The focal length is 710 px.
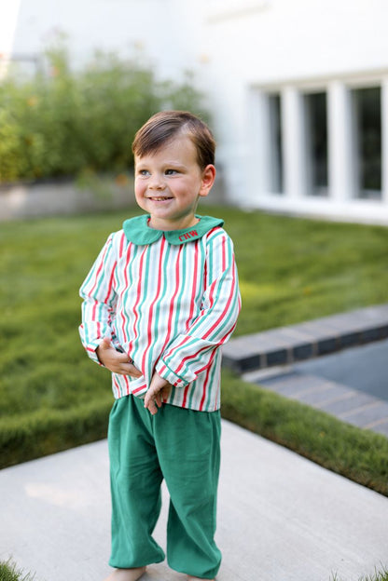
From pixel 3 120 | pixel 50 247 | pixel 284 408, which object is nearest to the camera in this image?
pixel 284 408

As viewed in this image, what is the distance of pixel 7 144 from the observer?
9359 millimetres

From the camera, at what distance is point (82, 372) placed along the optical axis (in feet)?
13.4

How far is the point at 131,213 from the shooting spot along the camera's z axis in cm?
972

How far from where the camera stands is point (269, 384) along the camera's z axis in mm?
3836

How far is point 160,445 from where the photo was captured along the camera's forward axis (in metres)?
2.02

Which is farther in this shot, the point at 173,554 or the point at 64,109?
the point at 64,109

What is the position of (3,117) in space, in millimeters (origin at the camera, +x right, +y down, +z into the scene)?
(-2537, -2301, 9398)

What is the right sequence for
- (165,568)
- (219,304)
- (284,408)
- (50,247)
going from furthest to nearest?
(50,247) → (284,408) → (165,568) → (219,304)

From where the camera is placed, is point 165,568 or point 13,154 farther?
point 13,154

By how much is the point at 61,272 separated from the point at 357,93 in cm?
449

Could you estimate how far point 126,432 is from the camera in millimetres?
2080

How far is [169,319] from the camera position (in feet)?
6.44

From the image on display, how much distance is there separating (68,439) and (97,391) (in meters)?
0.52

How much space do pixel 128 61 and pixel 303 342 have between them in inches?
292

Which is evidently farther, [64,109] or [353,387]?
[64,109]

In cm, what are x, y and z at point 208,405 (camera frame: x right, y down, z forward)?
(4, 33, 204)

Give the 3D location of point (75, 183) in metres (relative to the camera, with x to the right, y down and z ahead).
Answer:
(-1.70, -1.52, 10.09)

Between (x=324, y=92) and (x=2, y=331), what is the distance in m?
5.92

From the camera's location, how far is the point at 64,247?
24.7 feet

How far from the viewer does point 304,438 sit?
312cm

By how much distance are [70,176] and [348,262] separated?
5000mm

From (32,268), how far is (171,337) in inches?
194
